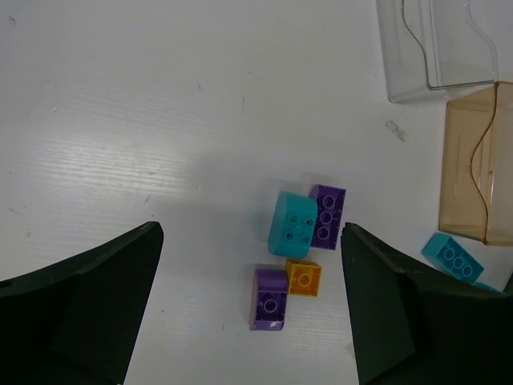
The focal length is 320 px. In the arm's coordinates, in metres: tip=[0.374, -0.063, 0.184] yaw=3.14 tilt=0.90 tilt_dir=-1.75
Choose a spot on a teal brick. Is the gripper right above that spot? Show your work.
Teal brick: at (291, 233)
Where the gripper would land: (214, 211)
Offset right in the image ≈ 0.066 m
Offset up in the image ≈ -0.019 m
Image right, in the arm's axes = (cos(yaw), sin(yaw)) = (cos(3.14), sin(3.14)) = (-1.000, 0.002)
Image up, in the arm's axes = (-sin(yaw), cos(yaw)) = (-0.002, -1.000)
Move = offset right * image right + offset up * image up = 0.066 * (-1.000, 0.002) + (-0.019) * (-0.002, -1.000) = (-0.066, 0.019) m
Target = tip + move = (0.374, -0.063) + (-0.066, 0.019) = (0.308, -0.044) m
Length of the move = sqrt((-0.066)^2 + 0.019^2) = 0.069 m
Lined up (within 0.02 m)? 0.069 >= 0.02, so no
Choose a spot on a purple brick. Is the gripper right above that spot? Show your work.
Purple brick: at (330, 196)
Where the gripper would land: (214, 211)
Offset right in the image ≈ 0.113 m
Offset up in the image ≈ 0.014 m
Image right, in the arm's axes = (cos(yaw), sin(yaw)) = (cos(3.14), sin(3.14)) = (-1.000, 0.002)
Image up, in the arm's axes = (-sin(yaw), cos(yaw)) = (-0.002, -1.000)
Move = offset right * image right + offset up * image up = 0.113 * (-1.000, 0.002) + 0.014 * (-0.002, -1.000) = (-0.113, -0.014) m
Target = tip + move = (0.374, -0.063) + (-0.113, -0.014) = (0.261, -0.077) m
Length of the move = sqrt((-0.113)^2 + (-0.014)^2) = 0.114 m
Lined up (within 0.02 m)? 0.114 >= 0.02, so no
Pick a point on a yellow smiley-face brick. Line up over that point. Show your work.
Yellow smiley-face brick: at (303, 273)
Where the gripper would land: (214, 211)
Offset right in the image ≈ 0.087 m
Offset up in the image ≈ -0.062 m
Image right, in the arm's axes = (cos(yaw), sin(yaw)) = (cos(3.14), sin(3.14)) = (-1.000, 0.002)
Image up, in the arm's axes = (-sin(yaw), cos(yaw)) = (-0.002, -1.000)
Move = offset right * image right + offset up * image up = 0.087 * (-1.000, 0.002) + (-0.062) * (-0.002, -1.000) = (-0.087, 0.062) m
Target = tip + move = (0.374, -0.063) + (-0.087, 0.062) = (0.287, -0.001) m
Length of the move = sqrt((-0.087)^2 + 0.062^2) = 0.107 m
Lined up to begin with (within 0.02 m)? 0.107 >= 0.02, so no
